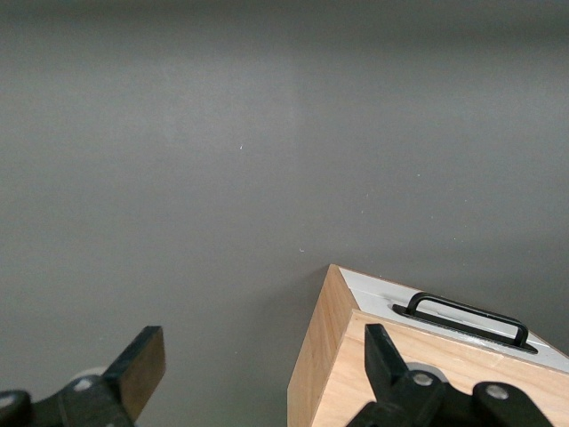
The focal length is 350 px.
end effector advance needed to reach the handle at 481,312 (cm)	28.1
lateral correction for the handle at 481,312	right
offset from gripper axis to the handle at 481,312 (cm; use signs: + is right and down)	(26.6, 8.8)
